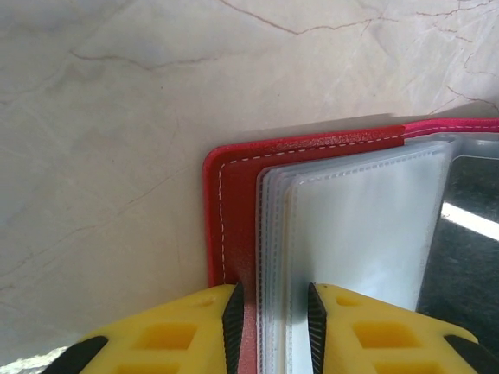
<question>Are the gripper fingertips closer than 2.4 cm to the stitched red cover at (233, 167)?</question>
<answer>No</answer>
